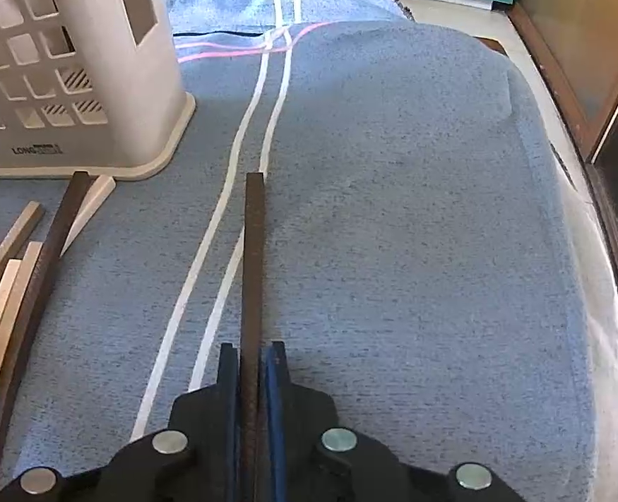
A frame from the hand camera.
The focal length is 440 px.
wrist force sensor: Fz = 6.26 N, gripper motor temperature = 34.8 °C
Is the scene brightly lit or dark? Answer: Brightly lit
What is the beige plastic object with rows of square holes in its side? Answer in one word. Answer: Basket
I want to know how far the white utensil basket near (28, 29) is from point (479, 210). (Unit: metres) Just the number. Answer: 0.180
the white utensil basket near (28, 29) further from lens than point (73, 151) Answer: no
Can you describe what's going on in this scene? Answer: A black gripper is holding a long, dark brown stick upright in the view, over a blue fabric surface with white and pink lines. To the left, several light and dark sticks lie near a beige plastic basket. A strip of pale floor and some brown woodwork show along the right side.
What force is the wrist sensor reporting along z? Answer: 6.26 N
